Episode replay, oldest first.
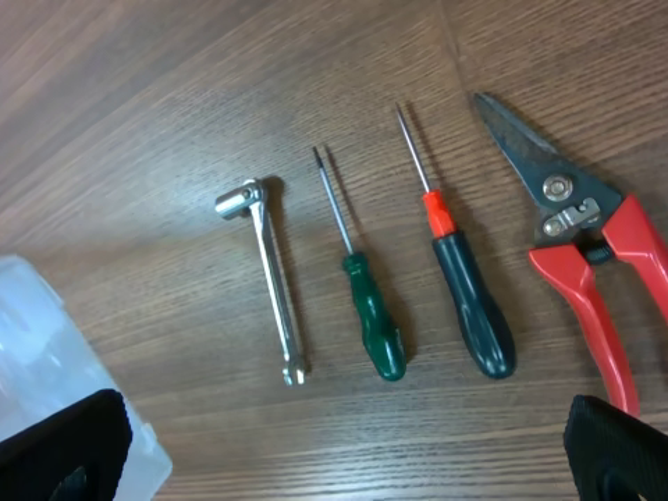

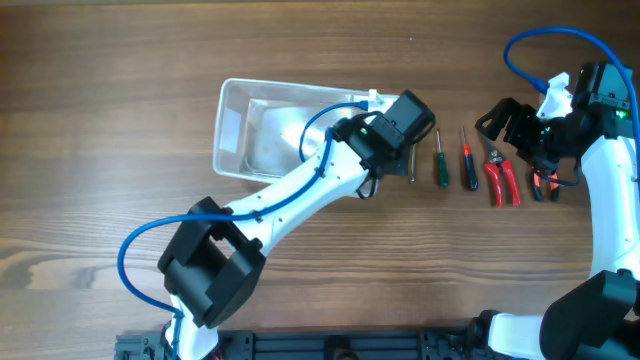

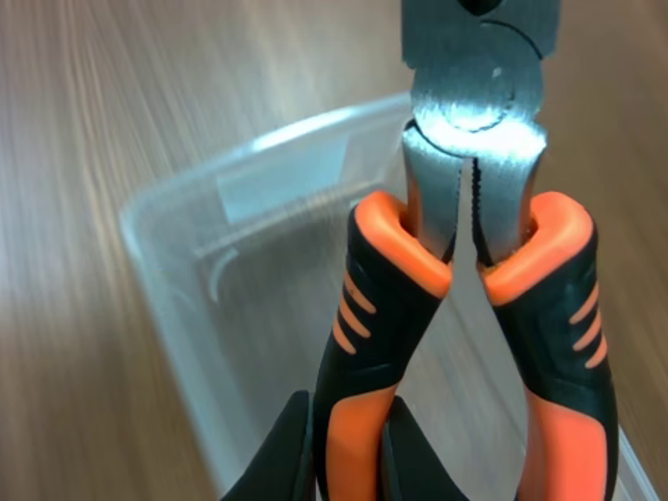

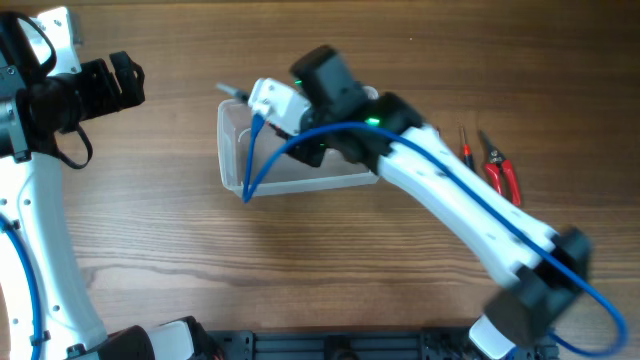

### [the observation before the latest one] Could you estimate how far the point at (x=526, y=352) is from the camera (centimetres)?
6.9 cm

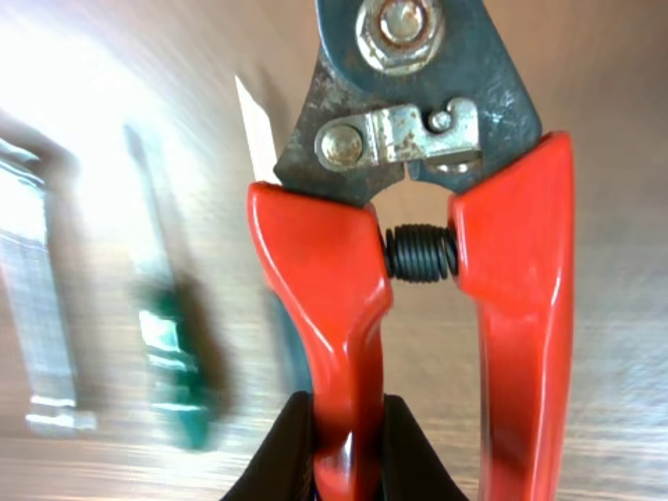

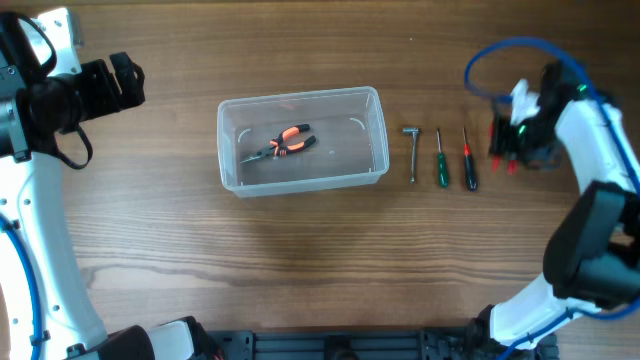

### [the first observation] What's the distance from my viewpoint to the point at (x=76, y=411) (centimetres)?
8.1 cm

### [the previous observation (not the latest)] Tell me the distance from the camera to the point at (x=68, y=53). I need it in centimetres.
16.3 cm

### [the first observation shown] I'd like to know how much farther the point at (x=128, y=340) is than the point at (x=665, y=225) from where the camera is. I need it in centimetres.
17.1 cm

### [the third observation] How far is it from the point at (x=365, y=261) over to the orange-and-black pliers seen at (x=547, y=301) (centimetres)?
2.7 cm

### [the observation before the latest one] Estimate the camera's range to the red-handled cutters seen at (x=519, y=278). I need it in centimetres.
6.7 cm

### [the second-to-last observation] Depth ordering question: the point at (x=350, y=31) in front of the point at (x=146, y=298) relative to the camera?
Yes

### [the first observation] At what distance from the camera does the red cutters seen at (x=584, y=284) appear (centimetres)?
19.6 cm

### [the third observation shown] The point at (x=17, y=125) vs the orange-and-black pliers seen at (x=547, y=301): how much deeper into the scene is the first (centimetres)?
25.8 cm

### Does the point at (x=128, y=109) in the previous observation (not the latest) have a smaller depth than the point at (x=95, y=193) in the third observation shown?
Yes

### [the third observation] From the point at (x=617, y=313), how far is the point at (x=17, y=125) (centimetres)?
46.7 cm

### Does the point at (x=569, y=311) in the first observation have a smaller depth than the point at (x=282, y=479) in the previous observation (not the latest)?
No

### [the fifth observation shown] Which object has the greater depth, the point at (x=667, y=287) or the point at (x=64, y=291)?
The point at (x=64, y=291)

